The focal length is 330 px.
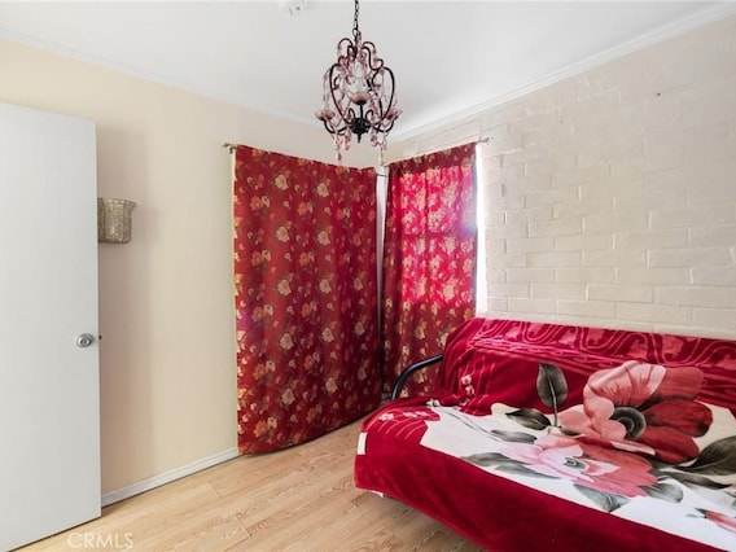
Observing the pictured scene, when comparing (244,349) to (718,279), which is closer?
(718,279)

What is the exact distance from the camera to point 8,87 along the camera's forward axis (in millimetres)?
1561

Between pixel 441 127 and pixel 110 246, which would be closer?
pixel 110 246

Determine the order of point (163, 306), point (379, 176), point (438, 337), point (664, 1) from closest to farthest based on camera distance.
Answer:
1. point (664, 1)
2. point (163, 306)
3. point (438, 337)
4. point (379, 176)

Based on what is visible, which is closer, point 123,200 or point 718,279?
point 718,279

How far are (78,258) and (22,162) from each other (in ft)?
1.51

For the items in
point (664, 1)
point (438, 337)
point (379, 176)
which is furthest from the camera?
point (379, 176)

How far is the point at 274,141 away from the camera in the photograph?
7.77ft

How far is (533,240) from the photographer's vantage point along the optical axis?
2038 mm

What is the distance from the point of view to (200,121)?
2.08m

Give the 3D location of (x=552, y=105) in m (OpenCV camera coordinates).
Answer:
(1.09, -1.01, 1.96)

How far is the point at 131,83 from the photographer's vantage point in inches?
73.2

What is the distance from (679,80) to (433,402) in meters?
2.02

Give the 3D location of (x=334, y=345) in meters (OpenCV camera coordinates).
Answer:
(-0.25, 0.52, 2.53)

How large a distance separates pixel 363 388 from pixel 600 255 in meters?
1.90

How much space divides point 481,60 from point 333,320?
189 centimetres

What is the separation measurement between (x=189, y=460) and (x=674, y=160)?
10.1 feet

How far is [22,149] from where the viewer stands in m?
1.51

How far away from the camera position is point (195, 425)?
205 centimetres

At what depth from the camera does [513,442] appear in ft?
4.93

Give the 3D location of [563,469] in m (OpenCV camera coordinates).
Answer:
(0.76, 0.76, 1.30)

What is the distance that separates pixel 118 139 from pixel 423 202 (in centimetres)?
190

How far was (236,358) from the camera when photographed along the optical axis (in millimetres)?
2171
